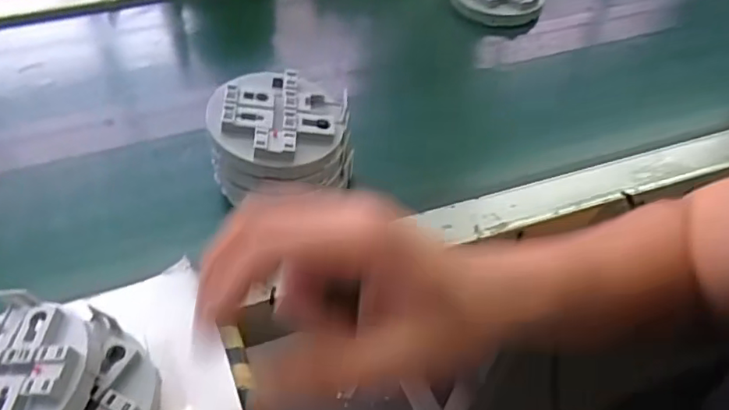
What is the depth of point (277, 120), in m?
0.41
